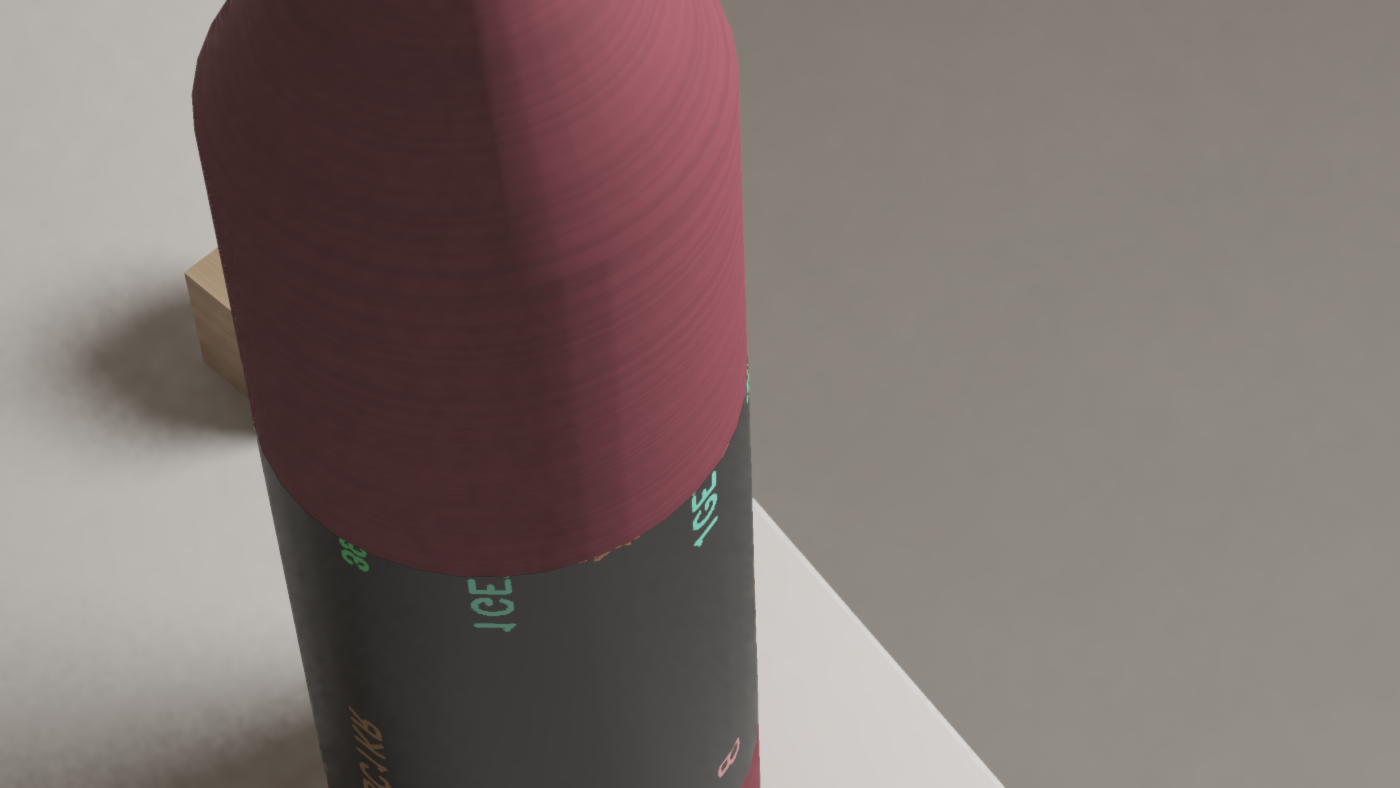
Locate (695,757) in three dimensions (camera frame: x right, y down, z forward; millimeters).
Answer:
(-1, 69, 732)

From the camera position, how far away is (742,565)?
710 mm

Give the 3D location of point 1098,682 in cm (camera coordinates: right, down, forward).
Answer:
(16.7, 12.1, 161.8)

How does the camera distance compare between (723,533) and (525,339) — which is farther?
(723,533)

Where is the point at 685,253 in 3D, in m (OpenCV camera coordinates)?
(-0.002, -0.022, 0.615)

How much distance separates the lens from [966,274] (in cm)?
175.0

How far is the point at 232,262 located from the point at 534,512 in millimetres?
66

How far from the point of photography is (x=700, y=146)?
60.7cm

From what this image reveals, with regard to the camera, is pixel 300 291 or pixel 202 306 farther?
pixel 202 306

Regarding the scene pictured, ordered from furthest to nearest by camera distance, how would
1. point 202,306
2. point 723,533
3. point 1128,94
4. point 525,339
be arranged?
point 1128,94 > point 202,306 > point 723,533 > point 525,339

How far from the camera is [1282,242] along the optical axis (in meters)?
1.756

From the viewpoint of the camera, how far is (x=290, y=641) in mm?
836

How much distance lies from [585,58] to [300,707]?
27.5 centimetres

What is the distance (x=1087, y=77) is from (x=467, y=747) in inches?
45.57

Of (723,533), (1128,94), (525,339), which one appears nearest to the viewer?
(525,339)

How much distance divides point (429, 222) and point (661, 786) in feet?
0.572

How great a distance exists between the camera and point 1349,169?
1.780 meters

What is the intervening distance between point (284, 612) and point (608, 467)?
0.216m

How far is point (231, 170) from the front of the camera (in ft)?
1.988

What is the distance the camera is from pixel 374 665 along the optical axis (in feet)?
2.273

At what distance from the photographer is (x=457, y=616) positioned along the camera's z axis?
26.30 inches

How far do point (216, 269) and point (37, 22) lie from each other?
0.403 feet
